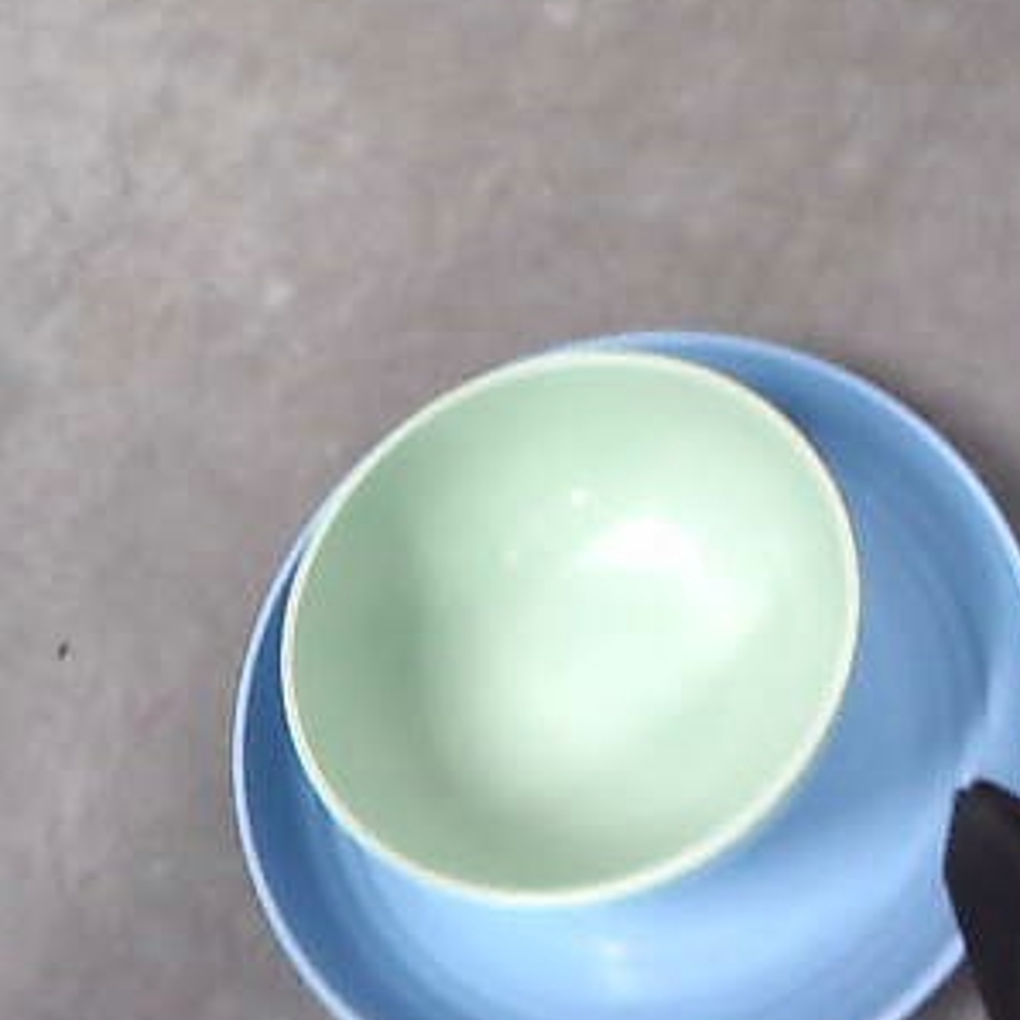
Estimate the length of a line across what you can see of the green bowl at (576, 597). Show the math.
True span ≈ 13.1 cm
Edge pixels: (289, 628), (857, 628)
Apparent span = 857 - 289 = 568 px
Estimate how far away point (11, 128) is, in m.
0.606
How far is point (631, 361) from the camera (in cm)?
37.7
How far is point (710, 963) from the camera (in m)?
0.351
